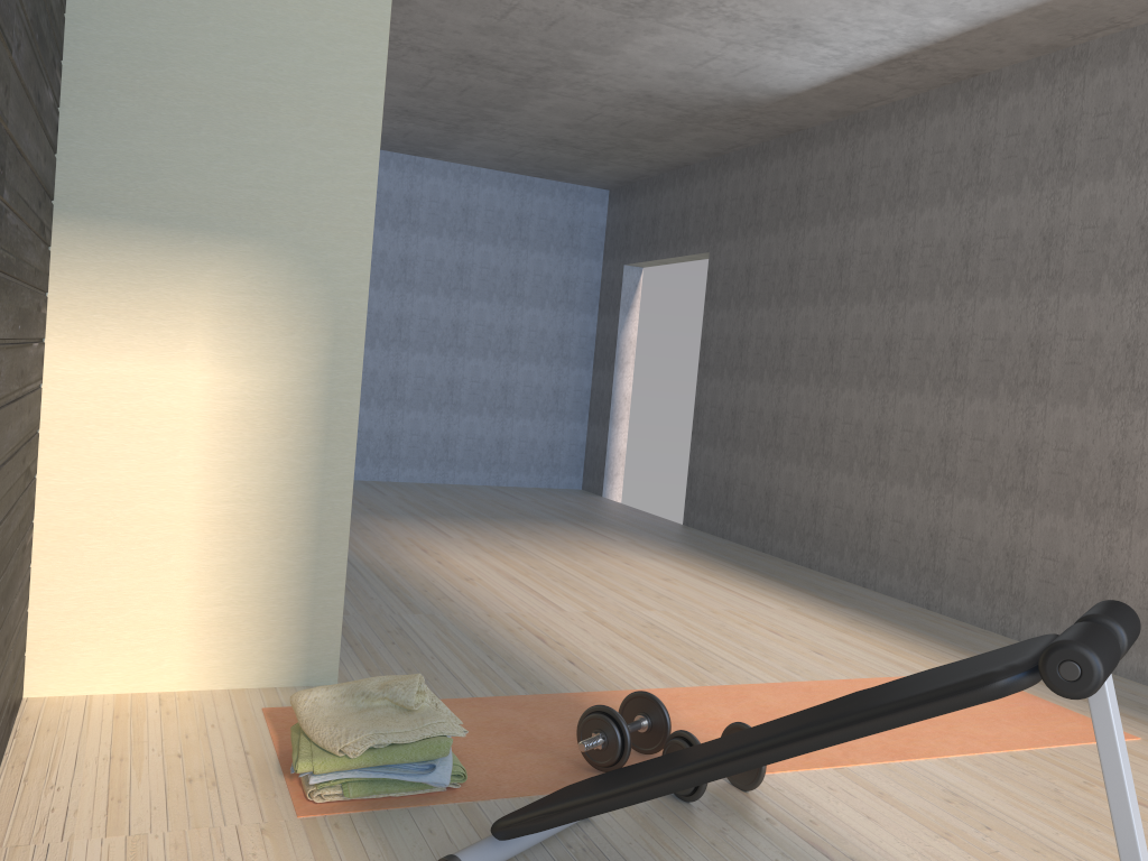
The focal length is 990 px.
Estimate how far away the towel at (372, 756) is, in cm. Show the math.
Edges: (291, 738), (450, 751)
Real size ≈ 40.1 cm
Apparent size = sqrt((450 - 291)^2 + (751 - 738)^2) = 160 px
Depth = focal length * real size / apparent size = 990 * 40.1 / 160 = 248.1 cm
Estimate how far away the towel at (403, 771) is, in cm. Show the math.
Edges: (309, 784), (452, 762)
Real size ≈ 36.6 cm
Apparent size = sqrt((452 - 309)^2 + (784 - 762)^2) = 145 px
Depth = focal length * real size / apparent size = 990 * 36.6 / 145 = 249.9 cm
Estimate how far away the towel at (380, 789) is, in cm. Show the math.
Edges: (302, 790), (440, 792)
Real size ≈ 35.2 cm
Apparent size = sqrt((440 - 302)^2 + (792 - 790)^2) = 138 px
Depth = focal length * real size / apparent size = 990 * 35.2 / 138 = 252.5 cm
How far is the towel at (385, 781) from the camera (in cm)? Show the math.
Edges: (292, 762), (466, 777)
Real size ≈ 44.4 cm
Apparent size = sqrt((466 - 292)^2 + (777 - 762)^2) = 175 px
Depth = focal length * real size / apparent size = 990 * 44.4 / 175 = 251.2 cm
